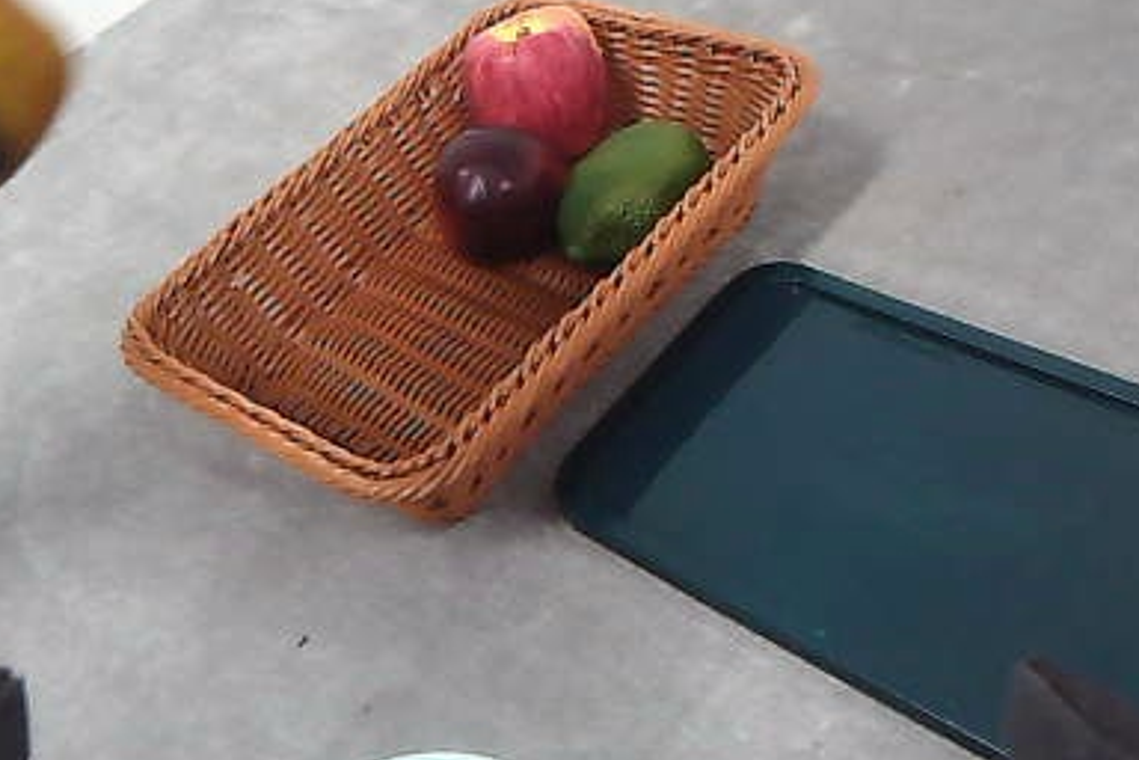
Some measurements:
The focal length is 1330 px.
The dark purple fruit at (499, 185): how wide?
about 2.1 inches
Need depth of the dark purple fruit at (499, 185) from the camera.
about 22.8 inches
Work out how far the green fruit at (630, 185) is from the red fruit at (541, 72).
about 3.4 inches
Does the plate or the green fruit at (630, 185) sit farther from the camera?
the green fruit
